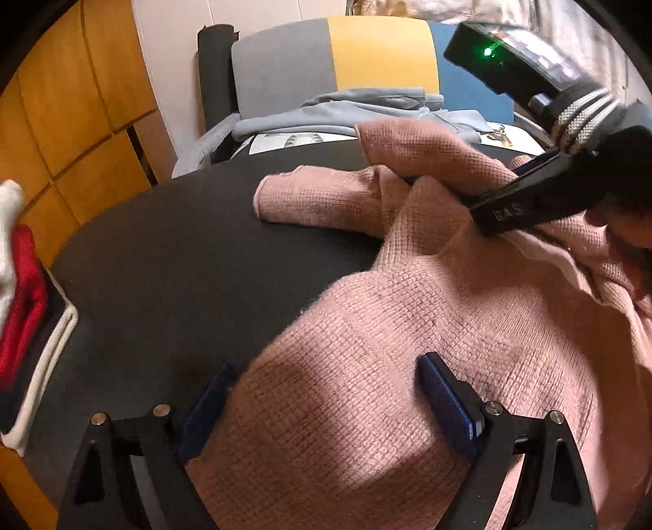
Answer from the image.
As for the spot at column 514, row 204 and the spot at column 155, row 313, the farther away is the spot at column 155, row 313.
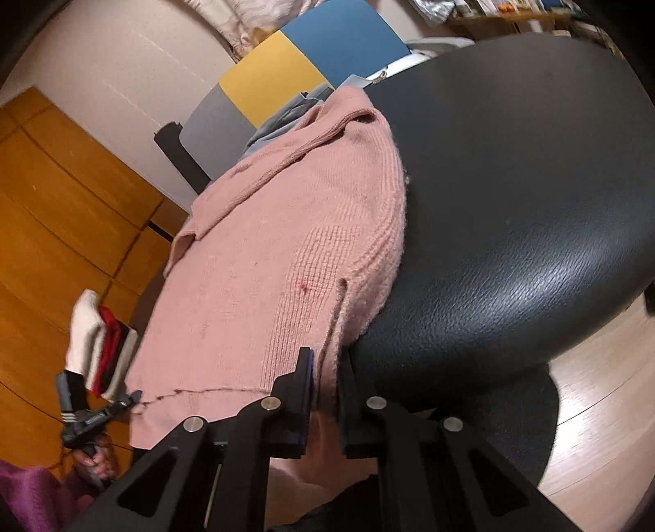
As for the spot at column 190, row 197 and the spot at column 199, row 178, the farther away is the spot at column 190, row 197.
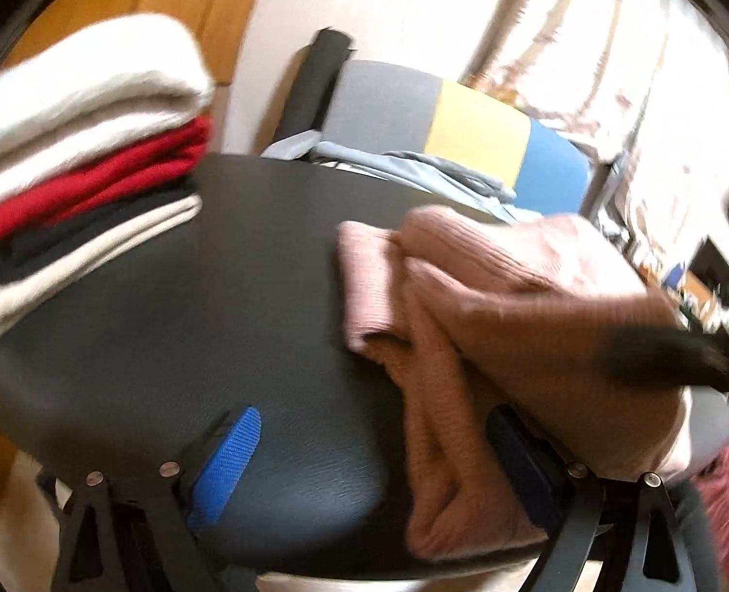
As for the spot at column 331, row 192 and the spot at column 192, row 144, the farther away is the spot at column 331, row 192.
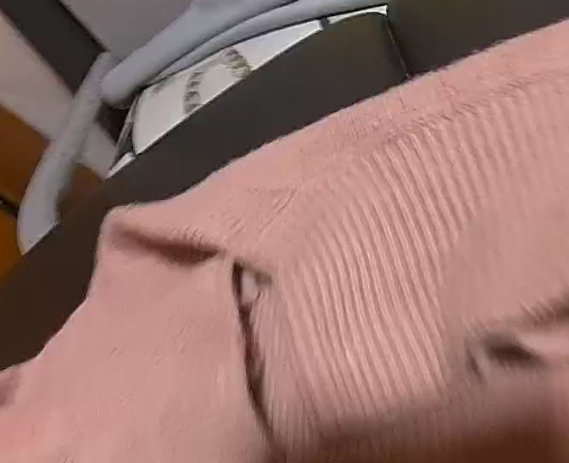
As for the spot at column 277, row 127 and the spot at column 406, row 76, the farther away is the spot at column 277, row 127.
